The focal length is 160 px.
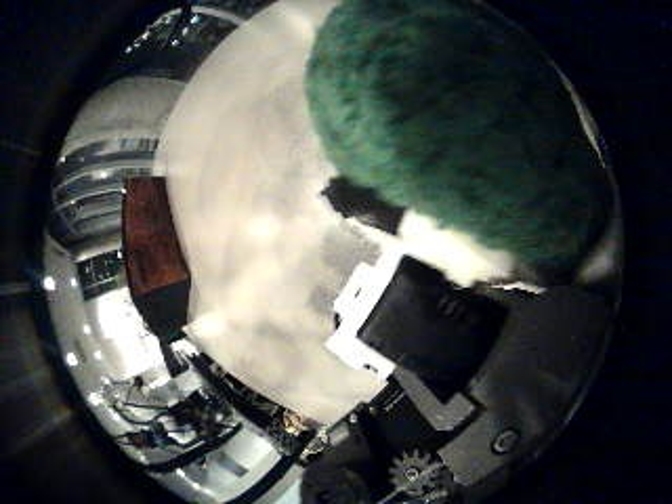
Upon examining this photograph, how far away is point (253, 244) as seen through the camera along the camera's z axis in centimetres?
14.2

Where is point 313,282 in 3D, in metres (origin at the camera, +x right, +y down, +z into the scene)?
(-0.016, 0.027, 0.120)

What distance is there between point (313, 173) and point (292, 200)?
2.6 centimetres

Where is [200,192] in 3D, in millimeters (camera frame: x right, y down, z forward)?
(-195, -82, 178)

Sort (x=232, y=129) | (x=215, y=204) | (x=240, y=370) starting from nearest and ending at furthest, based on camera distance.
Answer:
(x=232, y=129) → (x=215, y=204) → (x=240, y=370)

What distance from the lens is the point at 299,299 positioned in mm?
130

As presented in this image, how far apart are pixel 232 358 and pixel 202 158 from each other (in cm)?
37.1

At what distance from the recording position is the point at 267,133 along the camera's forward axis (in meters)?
0.113

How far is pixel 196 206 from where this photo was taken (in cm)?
19.1

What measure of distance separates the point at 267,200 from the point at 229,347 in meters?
0.294

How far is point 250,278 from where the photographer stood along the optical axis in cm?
15.4

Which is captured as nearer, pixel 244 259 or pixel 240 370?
pixel 244 259

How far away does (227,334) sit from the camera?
0.222 m

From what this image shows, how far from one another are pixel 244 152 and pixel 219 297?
20.4 centimetres

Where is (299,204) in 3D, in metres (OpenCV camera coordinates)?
(-0.026, -0.032, 0.113)

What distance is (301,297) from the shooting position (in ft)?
0.422

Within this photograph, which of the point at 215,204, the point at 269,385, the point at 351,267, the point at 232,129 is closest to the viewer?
the point at 351,267

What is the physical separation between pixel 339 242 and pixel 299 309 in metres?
0.073

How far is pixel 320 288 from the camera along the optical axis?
0.389 ft

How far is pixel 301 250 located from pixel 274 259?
1.26 inches

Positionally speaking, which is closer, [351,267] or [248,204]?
[351,267]

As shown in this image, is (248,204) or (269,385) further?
(269,385)

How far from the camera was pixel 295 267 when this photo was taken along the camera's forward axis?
12.5cm
